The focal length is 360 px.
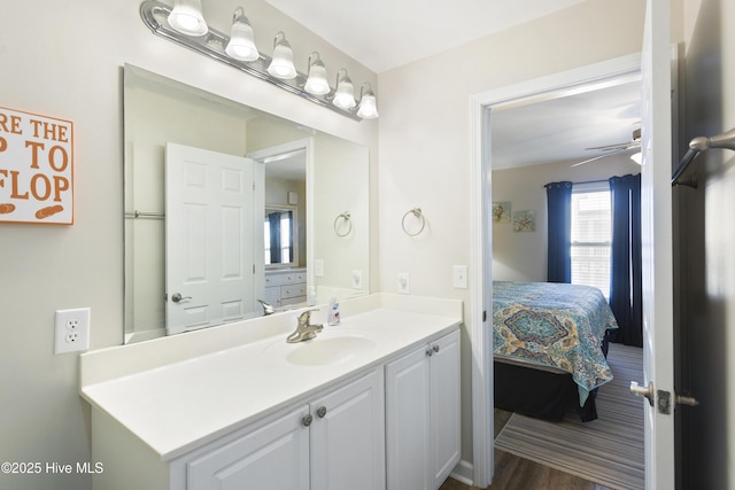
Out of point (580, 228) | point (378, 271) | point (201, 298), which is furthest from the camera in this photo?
point (580, 228)

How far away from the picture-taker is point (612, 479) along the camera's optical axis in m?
1.91

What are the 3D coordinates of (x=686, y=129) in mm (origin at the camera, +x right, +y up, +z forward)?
(1150, 419, 1284)

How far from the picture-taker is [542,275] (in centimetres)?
524

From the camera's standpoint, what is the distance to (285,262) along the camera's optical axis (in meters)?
1.76

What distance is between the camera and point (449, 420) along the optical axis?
1788mm

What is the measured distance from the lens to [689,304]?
1.27 meters

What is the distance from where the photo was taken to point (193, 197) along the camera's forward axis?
138 cm

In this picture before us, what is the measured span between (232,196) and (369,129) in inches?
40.6

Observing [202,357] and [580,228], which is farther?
[580,228]

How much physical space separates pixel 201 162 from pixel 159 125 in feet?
0.63

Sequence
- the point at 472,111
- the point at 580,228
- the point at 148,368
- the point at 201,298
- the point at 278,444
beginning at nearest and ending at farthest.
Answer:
the point at 278,444, the point at 148,368, the point at 201,298, the point at 472,111, the point at 580,228

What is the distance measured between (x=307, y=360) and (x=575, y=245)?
4.77 m

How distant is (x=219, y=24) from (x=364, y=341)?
1.44 meters

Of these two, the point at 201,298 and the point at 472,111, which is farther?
the point at 472,111

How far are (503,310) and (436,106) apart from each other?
172 cm

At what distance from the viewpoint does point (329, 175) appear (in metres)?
1.99

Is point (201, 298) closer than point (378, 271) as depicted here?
Yes

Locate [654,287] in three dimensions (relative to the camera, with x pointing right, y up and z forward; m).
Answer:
(0.71, -0.11, 0.88)

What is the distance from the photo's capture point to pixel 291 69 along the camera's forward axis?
4.96 feet

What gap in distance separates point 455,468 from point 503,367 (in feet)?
3.33

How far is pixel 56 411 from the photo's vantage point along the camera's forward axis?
40.4 inches

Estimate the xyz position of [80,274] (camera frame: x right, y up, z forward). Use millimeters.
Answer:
(-866, -90, 1075)
